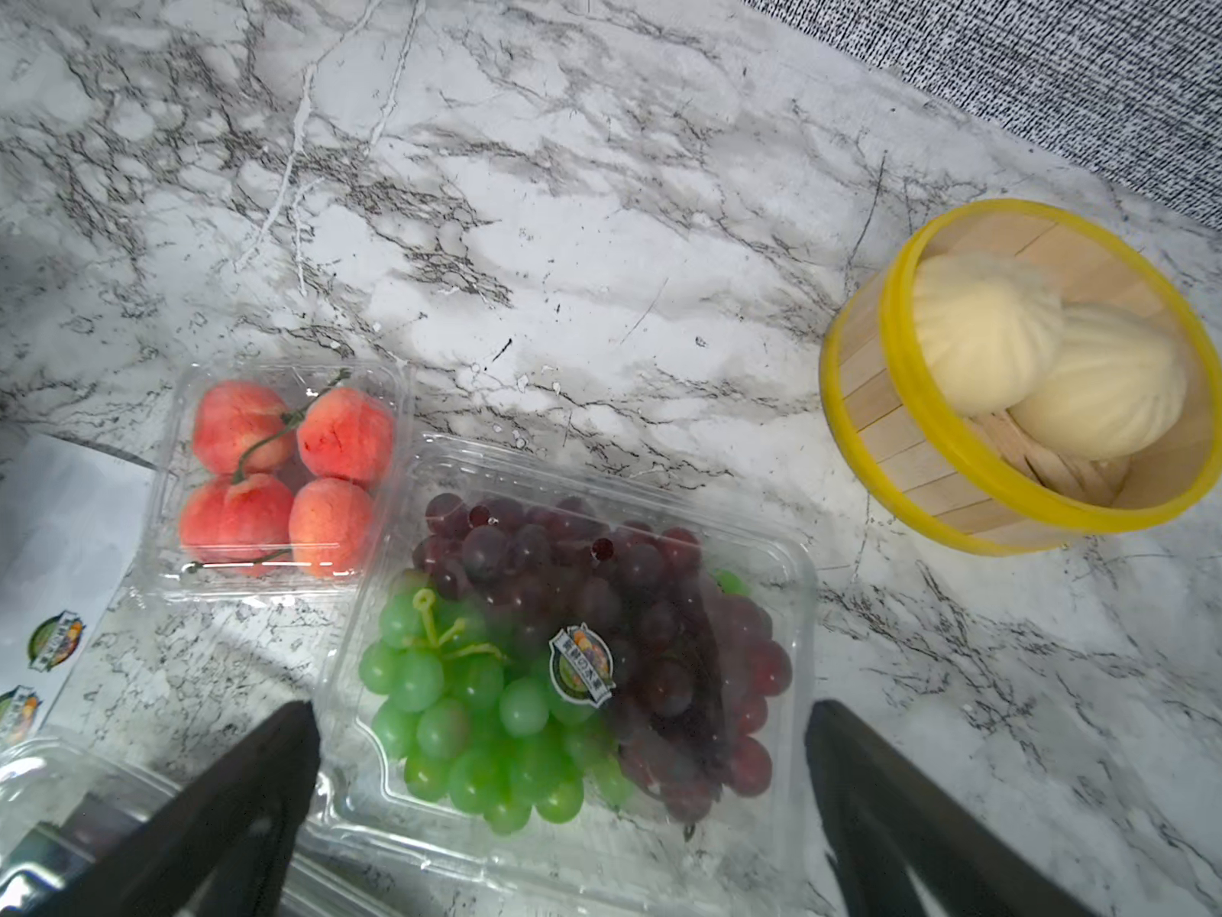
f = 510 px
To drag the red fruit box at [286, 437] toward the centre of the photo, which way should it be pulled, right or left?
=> right
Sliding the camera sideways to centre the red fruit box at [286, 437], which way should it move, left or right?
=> left
